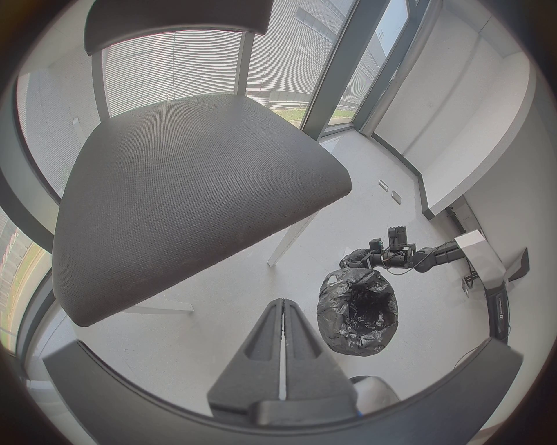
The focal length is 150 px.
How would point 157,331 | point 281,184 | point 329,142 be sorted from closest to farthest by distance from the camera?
point 281,184
point 157,331
point 329,142

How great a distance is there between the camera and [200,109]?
0.206 metres

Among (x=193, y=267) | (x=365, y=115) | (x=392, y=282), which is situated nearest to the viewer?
(x=193, y=267)

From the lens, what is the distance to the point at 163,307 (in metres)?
0.224

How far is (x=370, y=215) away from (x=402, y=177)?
49.08 inches

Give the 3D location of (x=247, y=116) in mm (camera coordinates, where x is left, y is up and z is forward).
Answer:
(56, 189, 228)

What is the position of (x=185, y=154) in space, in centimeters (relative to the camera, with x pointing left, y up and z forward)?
(10.1, 7.5, 13.8)

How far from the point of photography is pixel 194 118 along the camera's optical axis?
18.3cm

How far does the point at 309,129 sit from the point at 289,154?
108.2 centimetres

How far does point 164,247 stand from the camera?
0.091 m

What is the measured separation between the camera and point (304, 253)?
62.6cm

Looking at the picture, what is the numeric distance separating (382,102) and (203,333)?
9.036ft

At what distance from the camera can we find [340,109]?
1.364 m

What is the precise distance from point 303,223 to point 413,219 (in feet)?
4.546

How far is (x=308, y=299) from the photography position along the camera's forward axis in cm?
52.6

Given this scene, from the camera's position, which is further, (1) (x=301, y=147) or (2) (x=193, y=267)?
(1) (x=301, y=147)

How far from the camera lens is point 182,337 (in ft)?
1.130

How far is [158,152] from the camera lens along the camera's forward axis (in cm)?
12.9

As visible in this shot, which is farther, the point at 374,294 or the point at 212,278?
the point at 212,278

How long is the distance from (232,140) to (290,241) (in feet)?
0.870

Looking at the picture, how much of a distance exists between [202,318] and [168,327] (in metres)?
0.119

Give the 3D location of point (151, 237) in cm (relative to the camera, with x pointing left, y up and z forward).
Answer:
(9.3, -1.1, 8.9)

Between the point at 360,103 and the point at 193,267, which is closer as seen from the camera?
the point at 193,267
